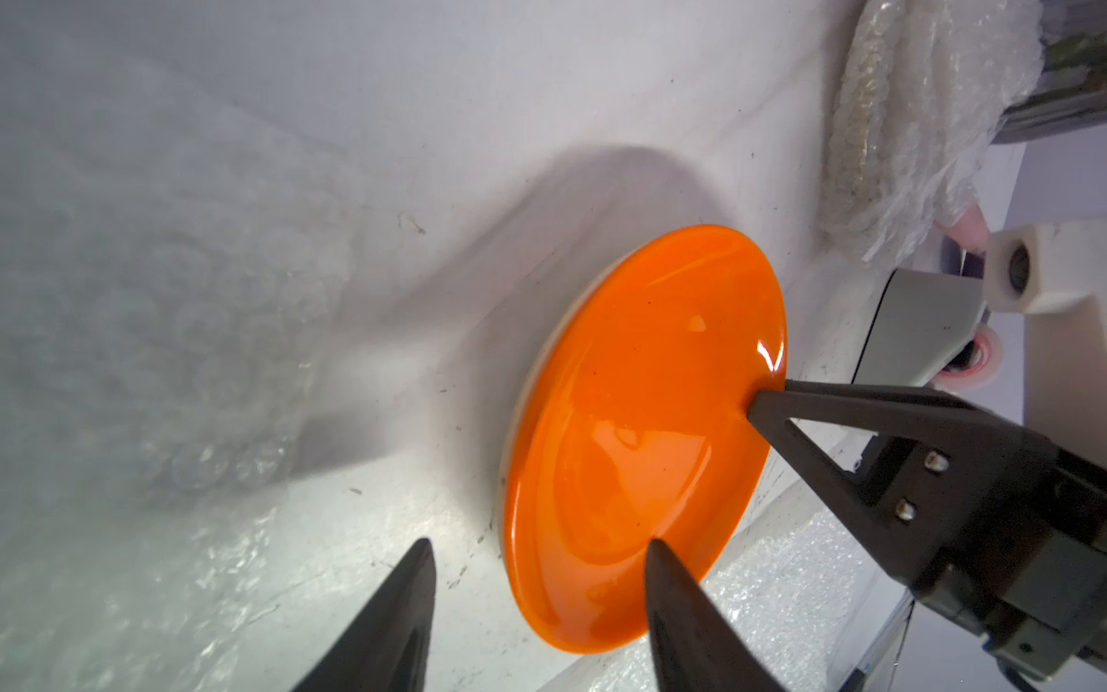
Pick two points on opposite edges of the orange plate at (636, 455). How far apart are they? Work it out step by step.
Actual span ~ 14.4 cm
Edges: (561, 648), (721, 226)
Apparent span = sqrt((721 - 561)**2 + (648 - 226)**2) = 451 px
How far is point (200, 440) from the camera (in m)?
0.084
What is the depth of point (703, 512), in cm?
17.6
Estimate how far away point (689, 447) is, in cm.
16.8
